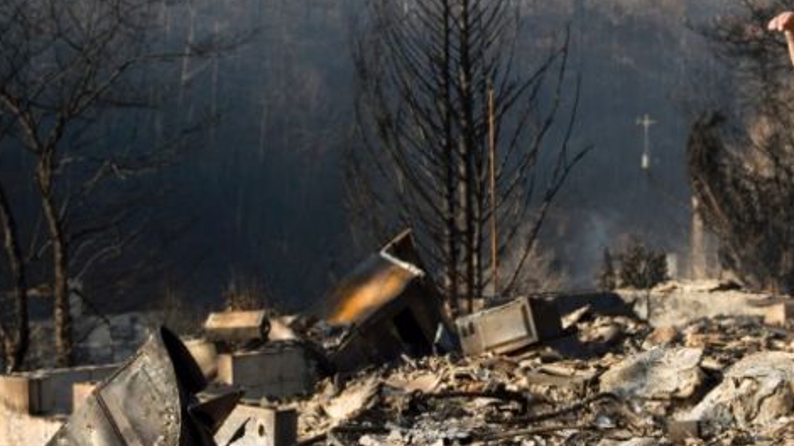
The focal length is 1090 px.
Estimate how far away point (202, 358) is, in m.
8.168
